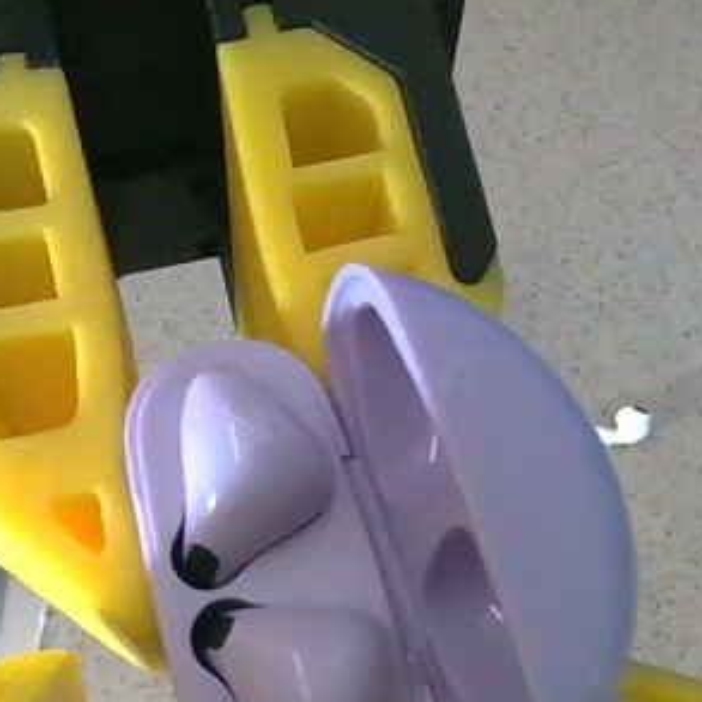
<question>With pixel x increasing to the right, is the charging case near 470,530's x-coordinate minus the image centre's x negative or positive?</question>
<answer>Positive</answer>
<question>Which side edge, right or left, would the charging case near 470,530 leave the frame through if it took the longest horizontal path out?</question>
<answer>Left</answer>
